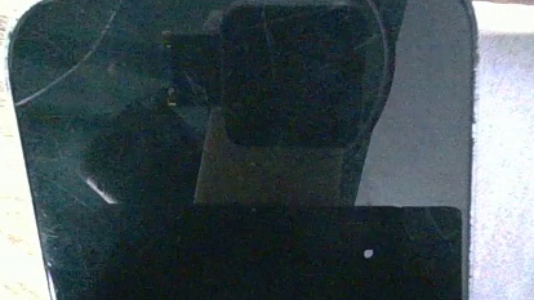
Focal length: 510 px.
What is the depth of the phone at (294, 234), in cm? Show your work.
True size ≈ 7.0 cm
Endpoints: (40, 234), (467, 234)
Size in the image = 467 - 40 = 427 px
Depth = focal length · true size / size in the image = 510 · 7.0 / 427 = 8.4 cm
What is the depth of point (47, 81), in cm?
7.8
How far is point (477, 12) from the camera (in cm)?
8.6
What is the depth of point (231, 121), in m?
0.078
